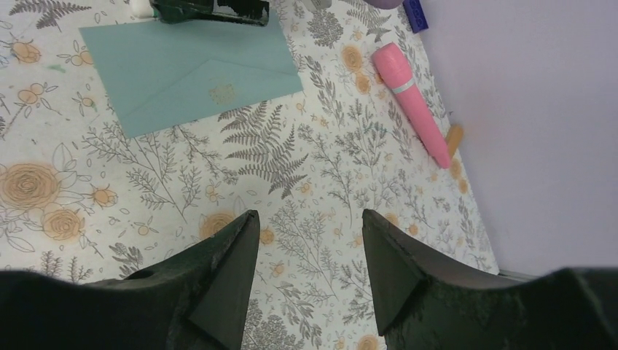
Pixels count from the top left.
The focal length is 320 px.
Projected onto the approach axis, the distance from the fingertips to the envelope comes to 22.7 cm.
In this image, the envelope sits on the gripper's left.
